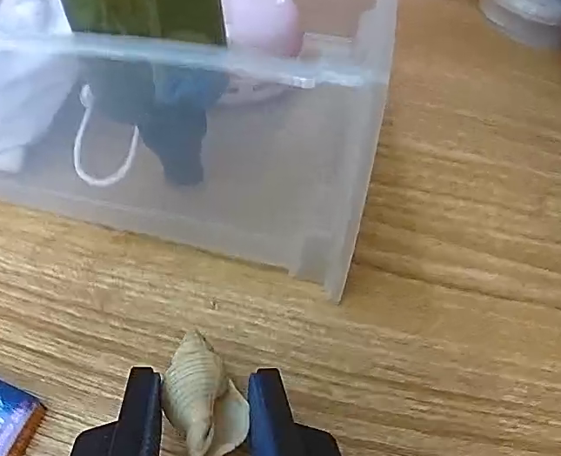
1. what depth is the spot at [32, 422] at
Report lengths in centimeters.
~12 centimeters
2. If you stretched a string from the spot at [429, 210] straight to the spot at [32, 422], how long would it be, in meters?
~0.14 meters
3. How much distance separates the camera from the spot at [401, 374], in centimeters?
~14 centimeters
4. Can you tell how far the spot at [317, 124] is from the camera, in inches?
~4 inches
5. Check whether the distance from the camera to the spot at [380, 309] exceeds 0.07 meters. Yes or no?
yes
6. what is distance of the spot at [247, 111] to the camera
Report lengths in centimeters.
~12 centimeters
